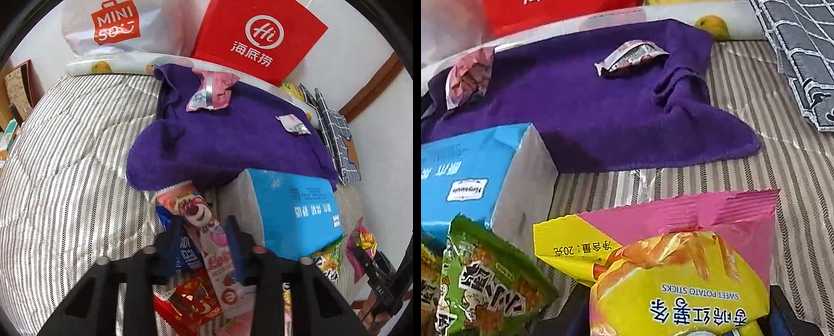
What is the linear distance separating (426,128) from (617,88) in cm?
24.6

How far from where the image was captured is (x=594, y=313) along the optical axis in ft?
0.270

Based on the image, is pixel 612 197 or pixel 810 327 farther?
pixel 612 197

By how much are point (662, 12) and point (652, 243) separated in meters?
0.351

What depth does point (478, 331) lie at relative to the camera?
13.3 centimetres

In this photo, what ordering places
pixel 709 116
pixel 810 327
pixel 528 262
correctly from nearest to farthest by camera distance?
pixel 810 327 < pixel 528 262 < pixel 709 116

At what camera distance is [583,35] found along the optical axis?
1.252ft

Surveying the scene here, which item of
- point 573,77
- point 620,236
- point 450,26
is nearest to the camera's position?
point 620,236

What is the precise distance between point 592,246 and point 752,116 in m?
0.207

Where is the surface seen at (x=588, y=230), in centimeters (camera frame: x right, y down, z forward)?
(-1.4, 2.2, 11.5)

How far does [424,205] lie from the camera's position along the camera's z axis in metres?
0.175

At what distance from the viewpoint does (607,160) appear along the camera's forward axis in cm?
24.1

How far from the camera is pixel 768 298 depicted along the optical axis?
88mm

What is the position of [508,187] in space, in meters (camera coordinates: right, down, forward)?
(-0.068, 0.010, 0.178)

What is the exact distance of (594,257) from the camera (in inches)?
4.30

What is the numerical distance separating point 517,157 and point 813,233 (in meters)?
0.186

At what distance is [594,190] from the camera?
23.6 cm

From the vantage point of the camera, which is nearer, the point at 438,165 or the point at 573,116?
the point at 438,165

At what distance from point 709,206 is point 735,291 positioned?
0.034m

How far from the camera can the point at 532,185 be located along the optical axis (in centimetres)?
20.7

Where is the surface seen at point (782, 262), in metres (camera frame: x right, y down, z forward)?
(0.087, 0.053, 0.167)

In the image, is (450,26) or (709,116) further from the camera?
(450,26)

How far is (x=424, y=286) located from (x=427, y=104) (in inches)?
11.68
